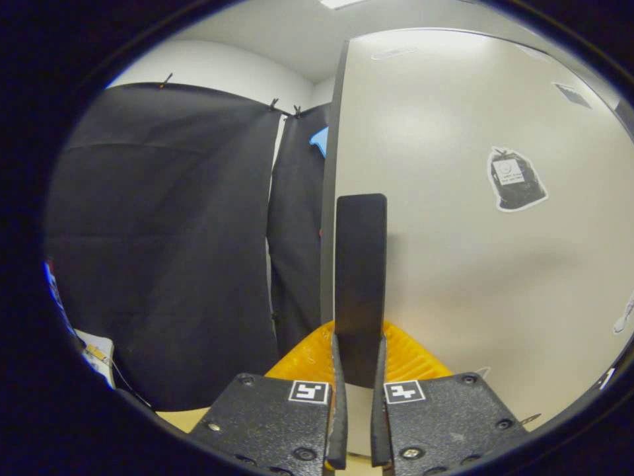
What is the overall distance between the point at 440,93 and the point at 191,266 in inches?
34.97

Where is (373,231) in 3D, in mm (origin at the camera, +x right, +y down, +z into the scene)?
(32, -4, 117)

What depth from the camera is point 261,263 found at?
0.933 m

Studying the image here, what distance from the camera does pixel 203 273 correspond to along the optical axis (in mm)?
754

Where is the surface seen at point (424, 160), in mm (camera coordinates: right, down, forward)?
(74, -64, 126)

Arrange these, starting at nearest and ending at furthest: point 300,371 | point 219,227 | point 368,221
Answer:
point 300,371 → point 368,221 → point 219,227

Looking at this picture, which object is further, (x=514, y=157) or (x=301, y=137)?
(x=301, y=137)

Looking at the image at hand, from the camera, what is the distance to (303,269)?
0.816 m

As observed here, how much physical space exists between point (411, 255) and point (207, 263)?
2.701 feet

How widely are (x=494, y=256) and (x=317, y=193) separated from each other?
80.7cm

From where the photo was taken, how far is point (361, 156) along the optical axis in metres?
0.158

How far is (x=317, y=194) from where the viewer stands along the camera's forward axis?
33.94 inches

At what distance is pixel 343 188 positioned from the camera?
0.541 feet

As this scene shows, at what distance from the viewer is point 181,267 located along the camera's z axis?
691 millimetres

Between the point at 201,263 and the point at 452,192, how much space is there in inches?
33.75

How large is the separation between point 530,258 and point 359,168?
0.147 meters

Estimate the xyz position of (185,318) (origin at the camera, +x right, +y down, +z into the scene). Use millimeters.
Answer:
(-546, 348, 673)

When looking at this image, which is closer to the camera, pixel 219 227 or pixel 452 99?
pixel 452 99

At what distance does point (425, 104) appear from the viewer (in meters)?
0.125

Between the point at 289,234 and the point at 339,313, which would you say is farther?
the point at 289,234

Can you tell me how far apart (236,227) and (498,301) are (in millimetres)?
916

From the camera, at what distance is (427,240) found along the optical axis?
12.4cm

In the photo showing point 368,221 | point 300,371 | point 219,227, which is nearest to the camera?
point 300,371
